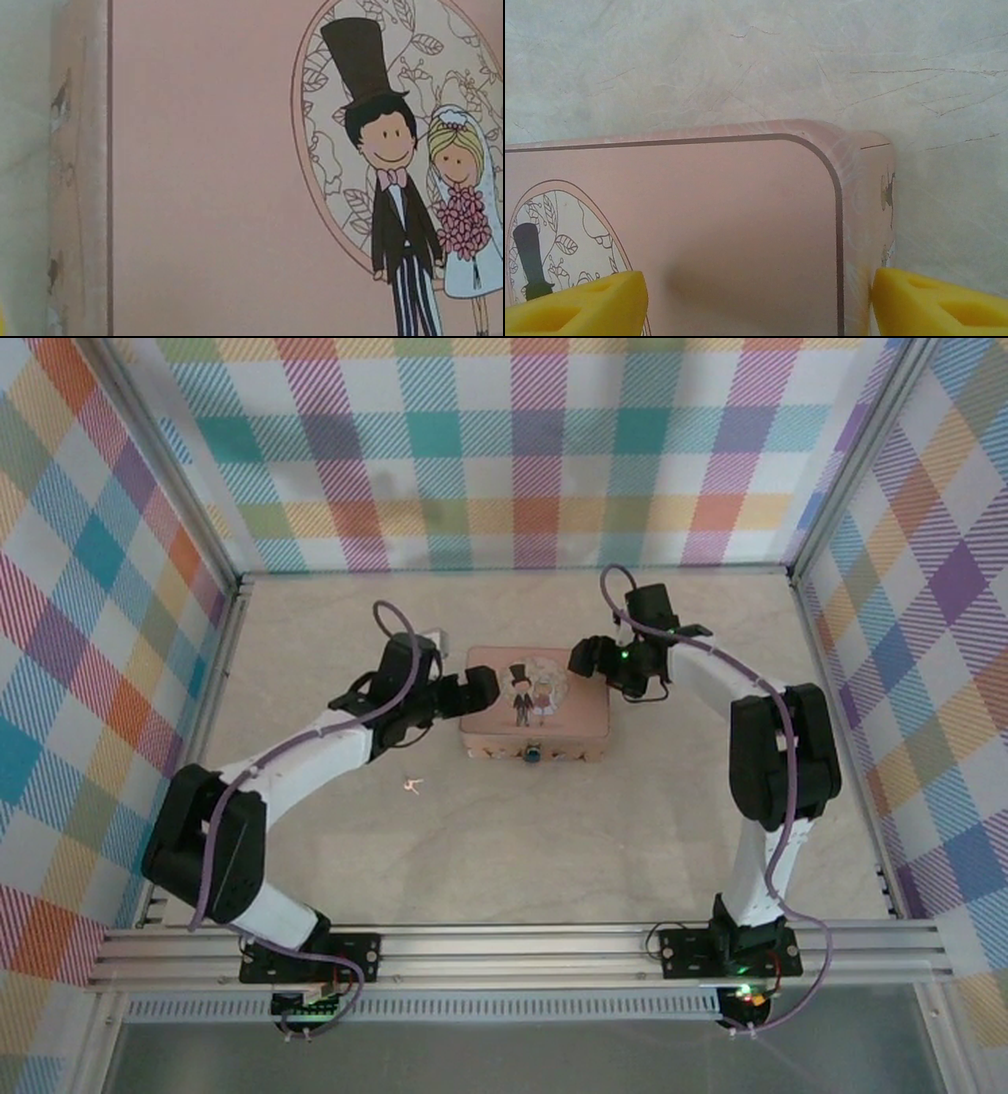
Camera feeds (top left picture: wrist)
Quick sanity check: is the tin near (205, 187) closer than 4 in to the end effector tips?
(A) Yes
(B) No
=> (A) Yes
